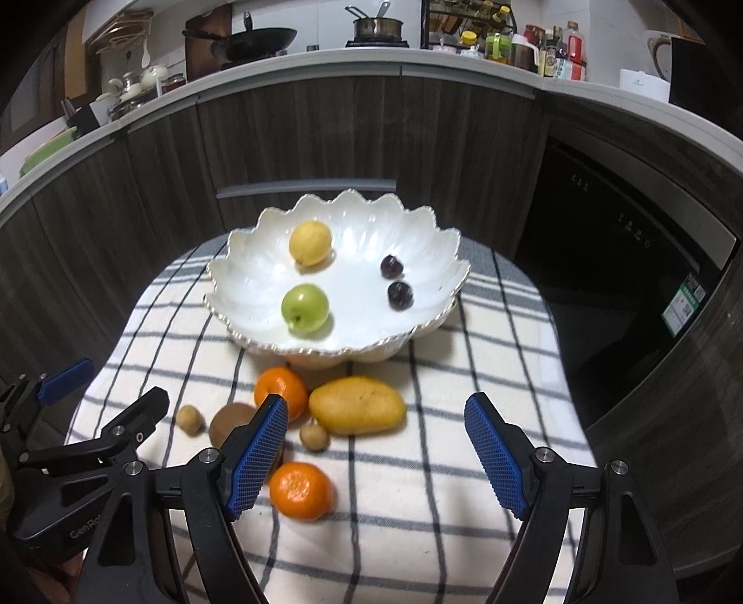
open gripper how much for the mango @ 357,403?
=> 4.7 cm
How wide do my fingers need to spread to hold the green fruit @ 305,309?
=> 4.6 cm
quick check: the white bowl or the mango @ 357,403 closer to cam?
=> the mango
